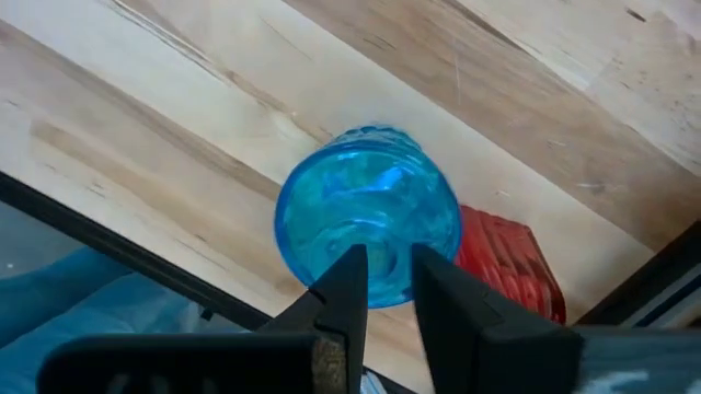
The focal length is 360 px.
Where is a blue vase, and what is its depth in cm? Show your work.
Position in the image: (366, 195)
Opposite edges: (301, 280), (431, 161)
Size in pixels = √((431 - 301)² + (280 - 161)²) = 176 px
True size ≈ 6.1 cm
Depth = focal length × true size / size in pixels = 360 × 6.1 / 176 = 12.5 cm
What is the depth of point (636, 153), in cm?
18.7
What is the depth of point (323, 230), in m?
0.12
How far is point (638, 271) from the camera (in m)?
0.21
